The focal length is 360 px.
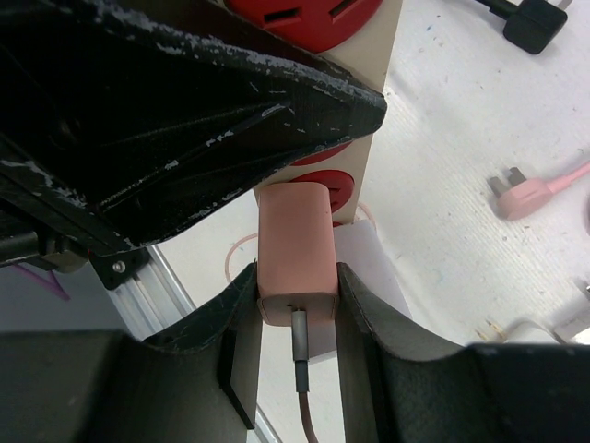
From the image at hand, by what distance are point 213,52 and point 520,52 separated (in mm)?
316

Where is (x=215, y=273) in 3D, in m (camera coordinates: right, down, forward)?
(-0.093, 0.050, 0.388)

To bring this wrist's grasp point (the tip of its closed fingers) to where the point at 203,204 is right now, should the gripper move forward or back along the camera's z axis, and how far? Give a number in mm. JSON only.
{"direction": "back", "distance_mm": 47}

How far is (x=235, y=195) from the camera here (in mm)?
105

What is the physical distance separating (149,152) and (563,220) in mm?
318

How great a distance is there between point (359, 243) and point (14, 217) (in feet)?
0.460

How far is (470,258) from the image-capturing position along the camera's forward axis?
0.309m

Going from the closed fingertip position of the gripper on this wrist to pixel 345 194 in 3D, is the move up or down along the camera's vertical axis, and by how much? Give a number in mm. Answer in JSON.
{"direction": "up", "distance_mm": 32}

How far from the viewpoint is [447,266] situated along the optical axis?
31.5 centimetres

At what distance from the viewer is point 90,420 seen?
3.5 cm

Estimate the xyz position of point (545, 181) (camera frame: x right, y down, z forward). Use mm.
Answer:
(195, -37, 289)

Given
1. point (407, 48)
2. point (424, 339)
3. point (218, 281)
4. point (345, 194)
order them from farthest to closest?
point (218, 281), point (407, 48), point (345, 194), point (424, 339)

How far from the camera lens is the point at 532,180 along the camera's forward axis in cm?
26.7

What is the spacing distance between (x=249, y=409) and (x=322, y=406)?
0.278m

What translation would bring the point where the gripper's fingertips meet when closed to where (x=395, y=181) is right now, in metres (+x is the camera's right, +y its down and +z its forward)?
(0.084, -0.059, 0.176)

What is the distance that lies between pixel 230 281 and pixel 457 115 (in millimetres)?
270

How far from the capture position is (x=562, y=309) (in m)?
0.289

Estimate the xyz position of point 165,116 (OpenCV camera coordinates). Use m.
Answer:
(-0.028, -0.023, 0.075)

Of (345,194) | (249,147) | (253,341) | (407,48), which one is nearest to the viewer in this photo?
(249,147)

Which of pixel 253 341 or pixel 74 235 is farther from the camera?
pixel 253 341

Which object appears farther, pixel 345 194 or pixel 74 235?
pixel 345 194

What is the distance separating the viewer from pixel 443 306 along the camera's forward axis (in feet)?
1.042

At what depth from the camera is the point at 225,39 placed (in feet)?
0.216

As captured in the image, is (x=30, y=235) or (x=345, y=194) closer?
(x=30, y=235)

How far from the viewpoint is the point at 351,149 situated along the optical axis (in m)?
0.131

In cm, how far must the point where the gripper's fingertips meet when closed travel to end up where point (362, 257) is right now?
4.5

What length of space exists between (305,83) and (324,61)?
0.039 ft
